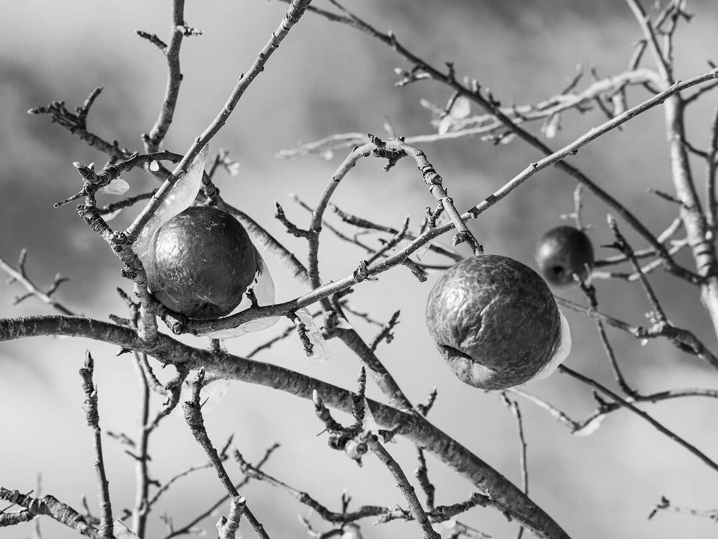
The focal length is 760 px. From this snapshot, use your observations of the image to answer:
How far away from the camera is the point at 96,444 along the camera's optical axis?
2.24m

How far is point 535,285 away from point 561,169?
8.98 feet

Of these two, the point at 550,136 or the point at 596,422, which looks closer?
the point at 596,422

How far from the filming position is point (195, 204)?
8.45 feet

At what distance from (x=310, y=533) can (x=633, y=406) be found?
2.09m

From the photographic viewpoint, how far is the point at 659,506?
5112 millimetres

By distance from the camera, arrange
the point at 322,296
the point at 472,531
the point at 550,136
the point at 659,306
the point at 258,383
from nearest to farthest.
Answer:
the point at 322,296
the point at 258,383
the point at 472,531
the point at 659,306
the point at 550,136

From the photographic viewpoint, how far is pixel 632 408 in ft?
13.7

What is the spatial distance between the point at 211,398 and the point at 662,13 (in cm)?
608

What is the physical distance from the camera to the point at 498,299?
209 centimetres

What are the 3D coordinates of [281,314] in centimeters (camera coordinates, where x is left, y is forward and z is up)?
(22, 218, -13)

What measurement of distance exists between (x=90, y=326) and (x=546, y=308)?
1.31m

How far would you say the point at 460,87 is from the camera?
4665 millimetres

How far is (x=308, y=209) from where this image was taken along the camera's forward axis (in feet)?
15.9

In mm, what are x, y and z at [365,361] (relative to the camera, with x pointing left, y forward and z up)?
(-31, 3555, -434)

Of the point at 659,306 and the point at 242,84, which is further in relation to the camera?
the point at 659,306

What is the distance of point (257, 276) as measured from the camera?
2.63m

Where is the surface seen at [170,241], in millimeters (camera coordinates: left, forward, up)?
(573, 2310, 85)

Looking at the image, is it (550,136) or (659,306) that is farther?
(550,136)

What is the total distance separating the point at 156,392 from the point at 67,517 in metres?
0.49

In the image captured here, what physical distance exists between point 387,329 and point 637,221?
2495mm

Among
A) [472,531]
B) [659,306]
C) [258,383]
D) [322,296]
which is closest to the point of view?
[322,296]

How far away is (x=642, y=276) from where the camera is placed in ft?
15.1
